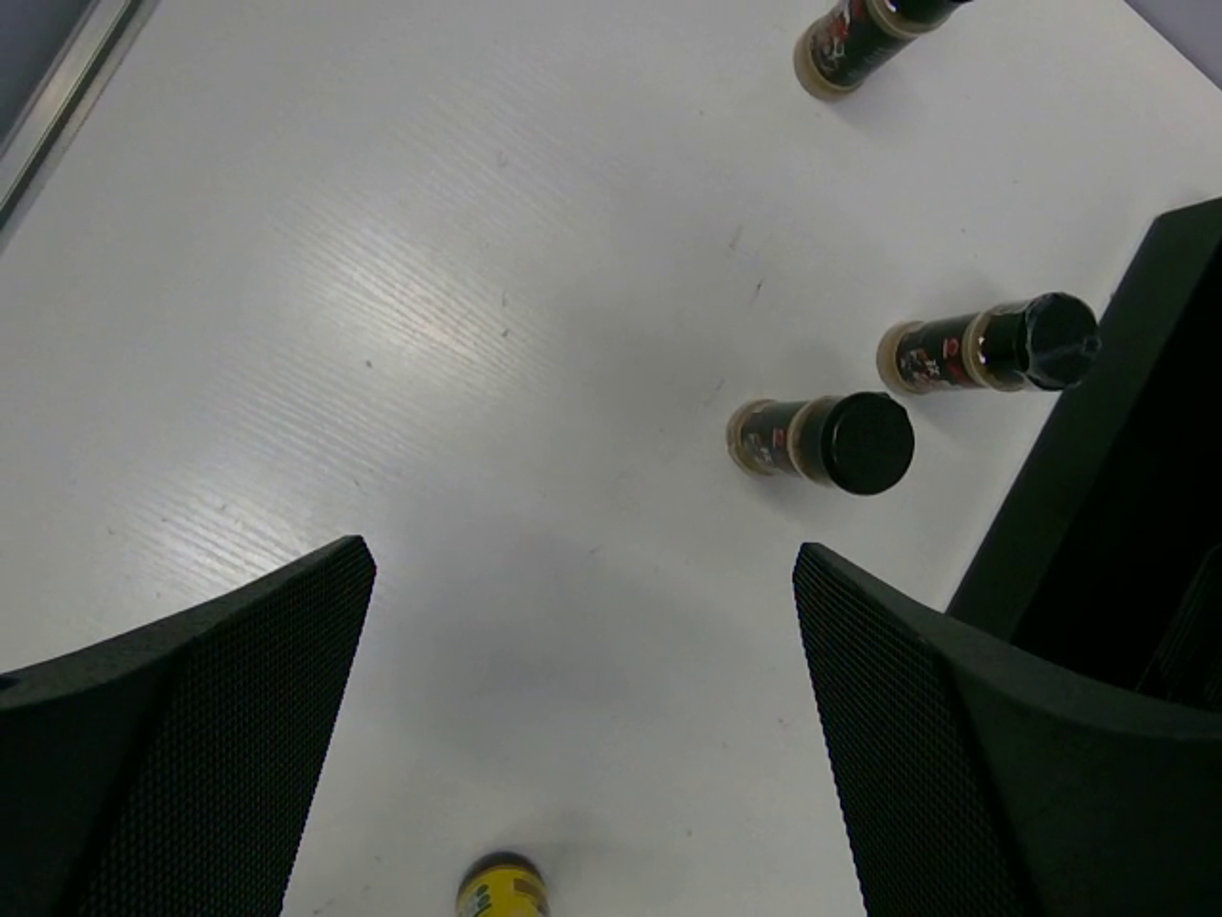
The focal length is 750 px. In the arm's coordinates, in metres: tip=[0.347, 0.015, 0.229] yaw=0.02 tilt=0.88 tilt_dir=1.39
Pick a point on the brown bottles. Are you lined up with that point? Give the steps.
Brown bottles: pixel (825, 440)
Where the gripper would land if lowered vertically: (497, 489)
Offset right in the picture ≈ 0.117 m
Offset up in the picture ≈ 0.024 m
Picture right, in the arm's axes = (cos(yaw), sin(yaw)) = (cos(0.02), sin(0.02)) = (1.000, 0.020)
Picture up, in the arm's axes = (-sin(yaw), cos(yaw)) = (-0.020, 1.000)
Move = offset right × picture right + offset up × picture up = 0.117 × (1.000, 0.020) + 0.024 × (-0.020, 1.000) = (0.117, 0.026) m
Goal = tip + move = (0.347, 0.015) + (0.117, 0.026) = (0.464, 0.041) m
Distance to move = √(0.117² + 0.026²) = 0.120 m
Lined up (within 0.02 m)? 0.120 ≥ 0.02, so no
